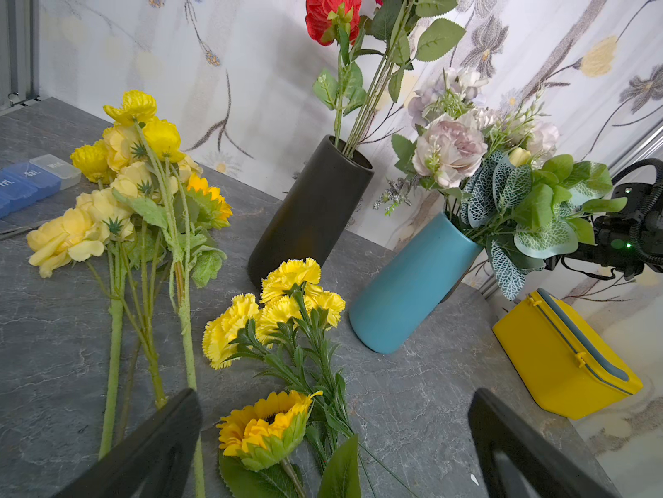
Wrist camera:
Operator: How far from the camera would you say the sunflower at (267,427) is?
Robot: Around 22.1 centimeters
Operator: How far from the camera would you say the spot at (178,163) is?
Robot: Around 37.4 centimeters
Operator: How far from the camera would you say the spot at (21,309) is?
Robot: Around 23.0 centimeters
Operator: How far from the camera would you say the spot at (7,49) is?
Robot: Around 39.6 centimeters
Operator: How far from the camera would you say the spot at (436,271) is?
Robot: Around 35.3 centimeters
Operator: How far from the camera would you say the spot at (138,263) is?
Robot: Around 30.4 centimeters
